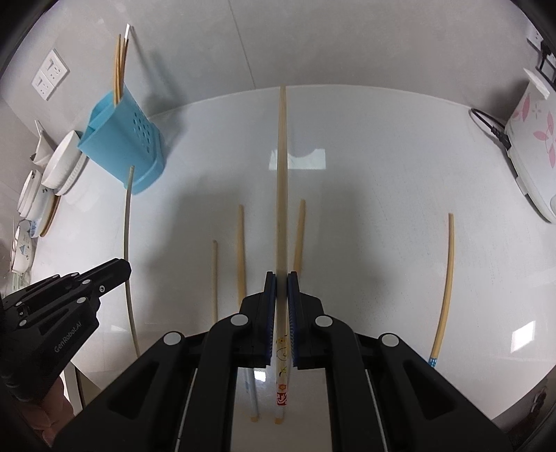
[request] How far off is point (x=382, y=137) from whoever took this picture?
[reply] Estimated at 255 millimeters.
[request] How far from the camera would you say point (x=312, y=393) is?
[reply] It's about 159 millimeters away.
[request] Which is the more faraway one, point (x=381, y=75) or point (x=219, y=92)?
[reply] It would be point (x=219, y=92).
